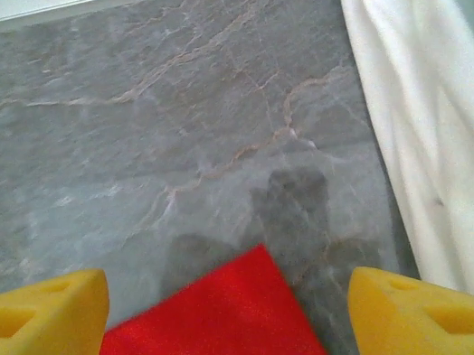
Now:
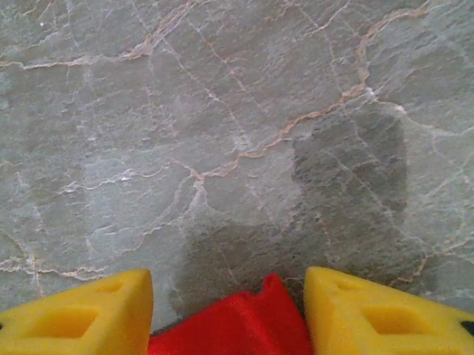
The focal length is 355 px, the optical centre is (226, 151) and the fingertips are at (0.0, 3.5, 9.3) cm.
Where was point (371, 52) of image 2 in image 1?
[293, 106]
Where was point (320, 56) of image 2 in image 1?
[260, 106]
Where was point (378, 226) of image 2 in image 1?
[299, 223]
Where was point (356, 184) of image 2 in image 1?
[284, 195]
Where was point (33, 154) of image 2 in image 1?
[32, 174]
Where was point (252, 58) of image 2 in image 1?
[213, 106]
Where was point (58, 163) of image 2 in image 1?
[54, 181]
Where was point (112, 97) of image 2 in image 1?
[104, 130]
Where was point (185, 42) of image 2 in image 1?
[163, 92]
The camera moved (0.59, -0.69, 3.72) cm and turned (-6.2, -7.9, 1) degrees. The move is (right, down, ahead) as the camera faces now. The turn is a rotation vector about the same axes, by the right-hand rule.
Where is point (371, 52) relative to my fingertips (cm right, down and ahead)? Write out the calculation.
Same point in image 1: (293, 106)
Lens distortion: small
Without the rotation = (293, 106) rotated by (6.2, 7.9, -1) degrees = (346, 62)
Shift in x = 346 - 371 = -25 px
Pixels from centre = 346 - 226 = 120 px
Depth = (focal length * move right - pixels from centre * move ahead) / shift = (355 * 0.59 - 120 * 3.72) / (-25) = (209.45 - 446.4) / (-25) = -236.95 / (-25) = 9.5 cm
Right of the camera = (x - centre x) * depth / focal length = (371 - 226) * 9.5 / 355 = 3.9 cm
Down from the camera = (y - centre y) * depth / focal length = (52 - 151) * 9.5 / 355 = -2.6 cm
From the fingertips = (right, down, depth) - fingertips = (3.9, -2.6, 9.5) - (0.0, 3.5, 9.3) = (3.9, -6.1, 0.2) cm
Between the fingers? no
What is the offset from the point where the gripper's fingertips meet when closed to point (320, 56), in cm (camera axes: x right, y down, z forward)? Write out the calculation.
Same point in image 1: (260, 106)
Lens distortion: small
Without the rotation = (260, 106) rotated by (6.2, 7.9, -1) degrees = (310, 64)
Shift in x = 310 - 320 = -10 px
Pixels from centre = 310 - 226 = 84 px
Depth = (focal length * move right - pixels from centre * move ahead) / shift = (355 * 0.59 - 84 * 3.72) / (-10) = (209.45 - 312.48) / (-10) = -103.03 / (-10) = 10.3 cm
Right of the camera = (x - centre x) * depth / focal length = (320 - 226) * 10.3 / 355 = 2.7 cm
Down from the camera = (y - centre y) * depth / focal length = (56 - 151) * 10.3 / 355 = -2.8 cm
From the fingertips = (right, down, depth) - fingertips = (2.7, -2.8, 10.3) - (0.0, 3.5, 9.3) = (2.7, -6.3, 1.0) cm
Between the fingers? no
